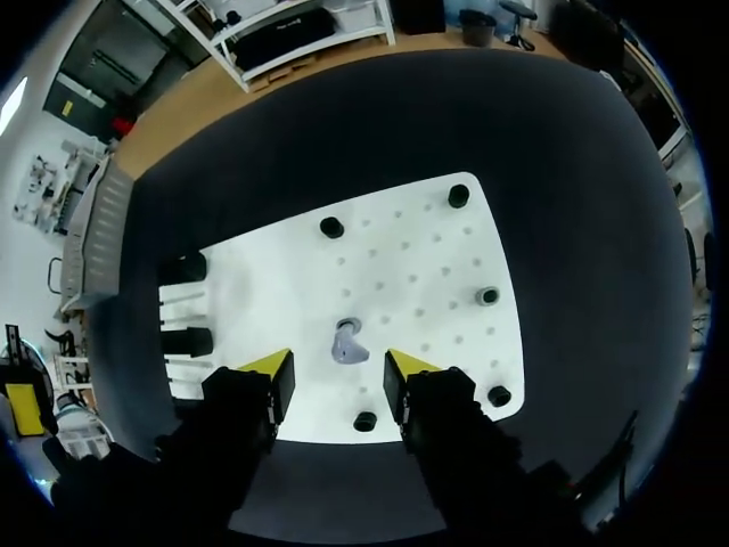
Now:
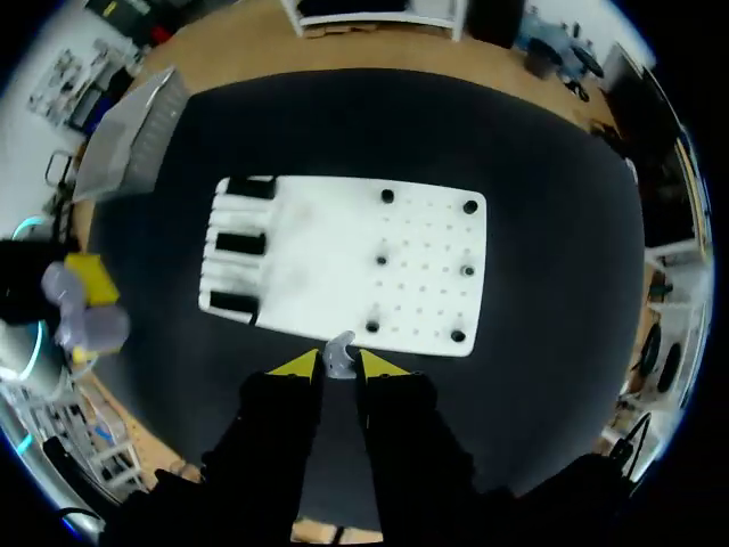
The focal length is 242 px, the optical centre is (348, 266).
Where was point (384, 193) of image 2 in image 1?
[324, 224]
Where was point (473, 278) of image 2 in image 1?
[498, 304]
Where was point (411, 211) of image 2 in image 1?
[374, 234]
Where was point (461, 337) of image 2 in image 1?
[506, 398]
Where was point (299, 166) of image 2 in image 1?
[226, 227]
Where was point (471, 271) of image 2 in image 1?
[492, 295]
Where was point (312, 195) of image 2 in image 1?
[243, 258]
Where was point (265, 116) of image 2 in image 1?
[190, 182]
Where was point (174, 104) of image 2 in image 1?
[118, 195]
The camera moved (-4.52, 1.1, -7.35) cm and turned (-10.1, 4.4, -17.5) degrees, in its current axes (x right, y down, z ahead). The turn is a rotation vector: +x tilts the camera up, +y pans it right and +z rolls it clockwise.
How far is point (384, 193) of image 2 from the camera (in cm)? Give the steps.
Match in image 1: (324, 224)
Lens distortion: small
With the camera's turn undone = (324, 224) rotated by (10.1, -4.4, 17.5) degrees = (325, 170)
Parallax in x = 325 - 384 = -59 px
Pixels from centre = 325 - 348 = -23 px
Depth = (focal length × move right - pixels from centre × move ahead) / parallax = (242 × (-4.52) - (-23) × (-7.35)) / (-59) = (-1093.84 - 169.05) / (-59) = -1262.89 / (-59) = 21.4 cm
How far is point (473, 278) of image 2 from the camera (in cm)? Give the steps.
Match in image 1: (498, 304)
Lens distortion: too large to triangulate
Depth ≈ 20.4 cm
